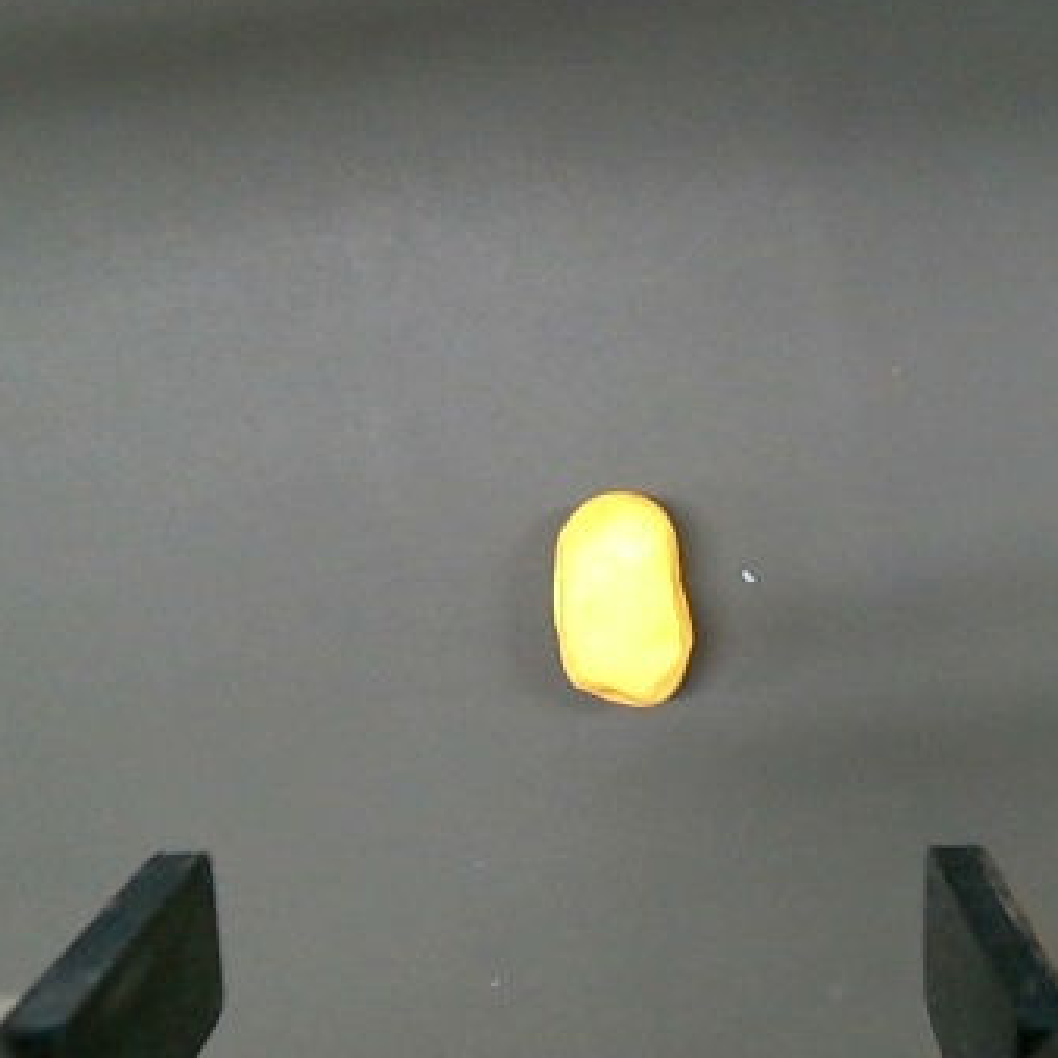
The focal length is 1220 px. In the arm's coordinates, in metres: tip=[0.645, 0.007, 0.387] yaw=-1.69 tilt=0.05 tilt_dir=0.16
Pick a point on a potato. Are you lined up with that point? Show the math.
Potato: pixel (627, 599)
Spot straight below the gripper: (640, 588)
Gap right in the picture ≈ -0.005 m
Gap up in the picture ≈ -0.005 m
Picture right, in the arm's axes = (cos(yaw), sin(yaw)) = (cos(-1.69), sin(-1.69)) = (-0.119, -0.993)
Picture up, in the arm's axes = (-sin(yaw), cos(yaw)) = (0.993, -0.119)
Move = gap right × picture right + gap up × picture up = -0.005 × (-0.119, -0.993) + (-0.005) × (0.993, -0.119) = (-0.004, 0.006) m
New position = tip + move = (0.645, 0.007) + (-0.004, 0.006) = (0.641, 0.013) m
Distance to move = √((-0.004)² + 0.006²) = 0.007 m
Lined up (within 0.02 m)? 0.007 < 0.02, so yes
